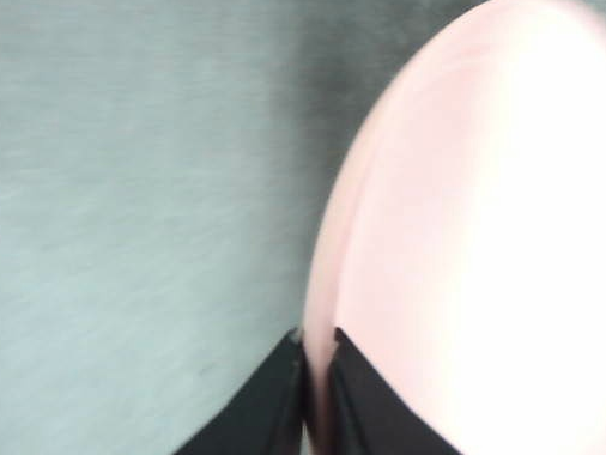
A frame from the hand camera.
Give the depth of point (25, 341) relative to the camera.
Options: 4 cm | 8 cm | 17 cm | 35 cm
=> 35 cm
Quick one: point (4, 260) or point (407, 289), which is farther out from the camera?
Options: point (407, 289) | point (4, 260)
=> point (4, 260)
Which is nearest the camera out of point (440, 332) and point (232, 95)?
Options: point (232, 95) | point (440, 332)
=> point (440, 332)
